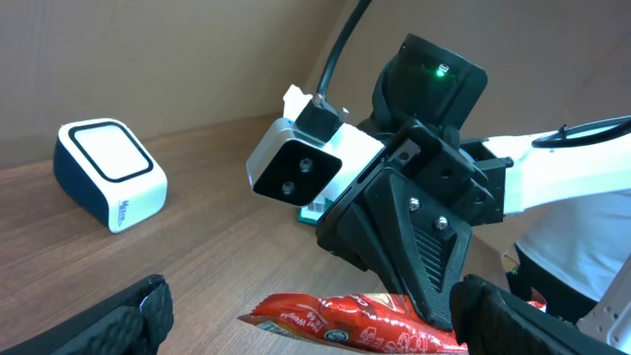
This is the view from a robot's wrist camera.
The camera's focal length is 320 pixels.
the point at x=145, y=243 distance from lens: 40 cm
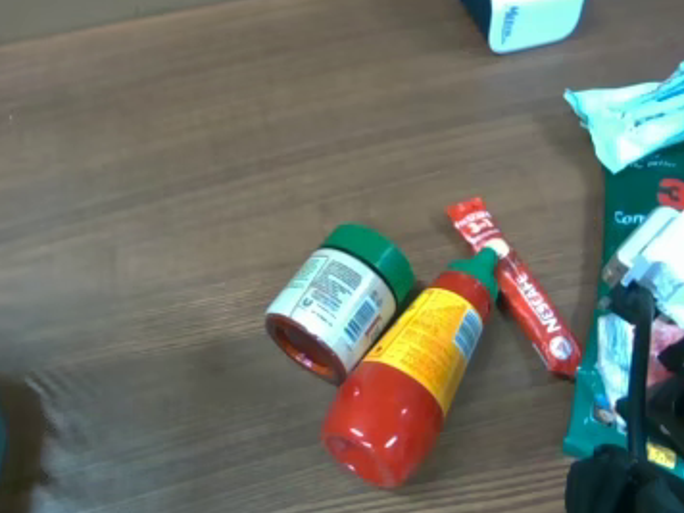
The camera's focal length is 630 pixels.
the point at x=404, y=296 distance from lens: 41 cm
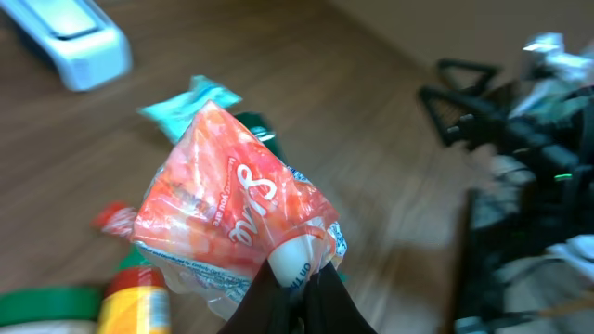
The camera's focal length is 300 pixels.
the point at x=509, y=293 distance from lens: 43 cm
